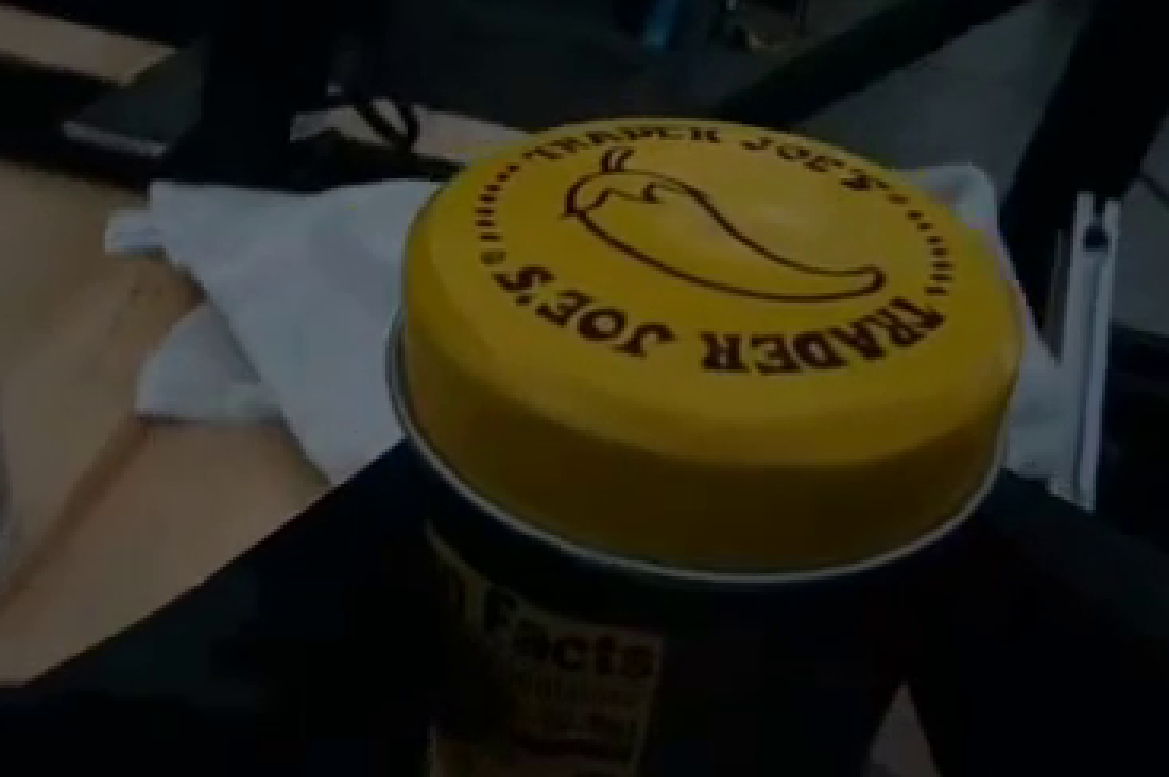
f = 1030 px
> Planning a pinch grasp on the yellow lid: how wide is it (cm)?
4.3 cm
